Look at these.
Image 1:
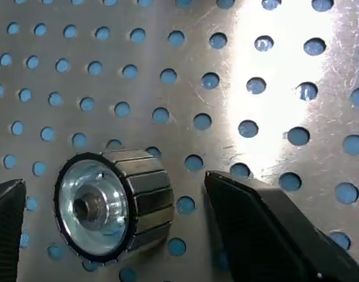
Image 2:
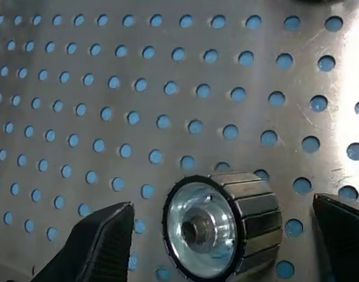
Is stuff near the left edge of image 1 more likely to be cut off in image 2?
no

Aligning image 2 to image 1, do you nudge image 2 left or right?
left

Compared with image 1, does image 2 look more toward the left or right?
left

